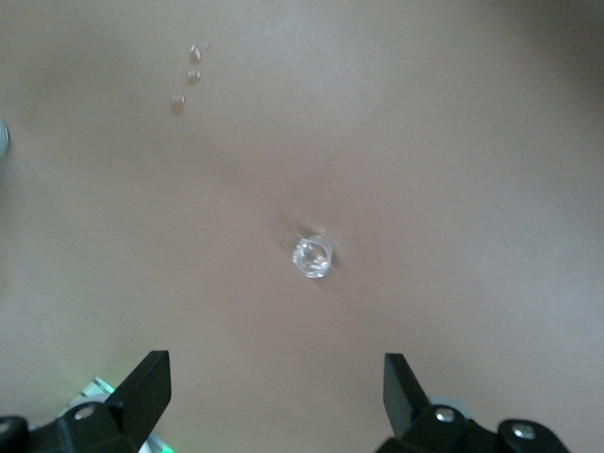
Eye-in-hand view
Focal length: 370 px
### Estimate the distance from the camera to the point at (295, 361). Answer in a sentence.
The camera sees the point at (295, 361) at a depth of 21.6 inches.

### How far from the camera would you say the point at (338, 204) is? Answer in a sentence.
The point at (338, 204) is at a depth of 19.9 inches.

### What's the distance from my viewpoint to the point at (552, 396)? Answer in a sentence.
The point at (552, 396) is at a depth of 19.2 inches.

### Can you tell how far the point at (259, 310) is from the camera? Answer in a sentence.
The estimated depth of the point at (259, 310) from the camera is 21.6 inches.

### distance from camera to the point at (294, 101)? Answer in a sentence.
Seen from the camera, the point at (294, 101) lies at a depth of 19.6 inches.

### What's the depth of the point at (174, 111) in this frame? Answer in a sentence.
The depth of the point at (174, 111) is 20.9 inches.

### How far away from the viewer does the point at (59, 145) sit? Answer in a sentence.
In camera coordinates, the point at (59, 145) has a depth of 22.5 inches.

